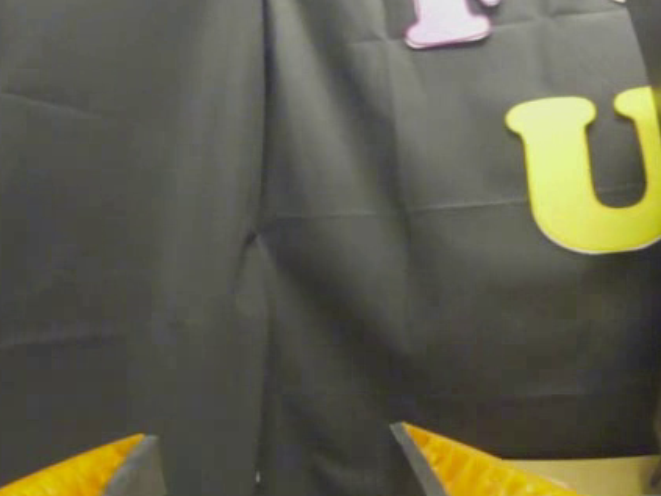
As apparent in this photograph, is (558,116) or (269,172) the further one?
(269,172)

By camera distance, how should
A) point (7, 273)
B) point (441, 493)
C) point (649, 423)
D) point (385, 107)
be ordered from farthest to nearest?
point (385, 107), point (649, 423), point (7, 273), point (441, 493)

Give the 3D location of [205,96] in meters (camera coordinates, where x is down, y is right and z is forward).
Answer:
(-0.359, -0.260, 0.978)

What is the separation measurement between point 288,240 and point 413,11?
62.8 cm

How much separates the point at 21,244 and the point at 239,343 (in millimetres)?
502

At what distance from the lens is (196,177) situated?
0.94 meters

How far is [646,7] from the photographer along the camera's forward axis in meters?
0.53

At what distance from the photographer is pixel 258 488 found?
1.00 metres

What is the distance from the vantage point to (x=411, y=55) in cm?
96.1

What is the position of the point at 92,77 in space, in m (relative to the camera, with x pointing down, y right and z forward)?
(-0.329, -0.410, 0.747)

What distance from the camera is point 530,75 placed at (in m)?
0.87

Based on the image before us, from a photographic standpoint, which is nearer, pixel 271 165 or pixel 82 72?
pixel 82 72

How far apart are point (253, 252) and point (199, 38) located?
553mm

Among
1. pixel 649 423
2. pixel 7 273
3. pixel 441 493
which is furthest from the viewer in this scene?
pixel 649 423

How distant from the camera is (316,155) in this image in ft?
3.36

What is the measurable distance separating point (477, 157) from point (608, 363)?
1.633ft

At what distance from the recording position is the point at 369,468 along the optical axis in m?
0.97

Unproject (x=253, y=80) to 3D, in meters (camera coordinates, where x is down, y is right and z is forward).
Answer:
(-0.443, -0.175, 1.099)

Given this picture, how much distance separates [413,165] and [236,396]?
0.63 meters

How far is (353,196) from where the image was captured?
3.251 ft

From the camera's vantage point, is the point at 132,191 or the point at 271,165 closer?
the point at 132,191

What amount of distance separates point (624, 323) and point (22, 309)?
0.97 m

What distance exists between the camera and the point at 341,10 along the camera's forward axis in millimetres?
1040
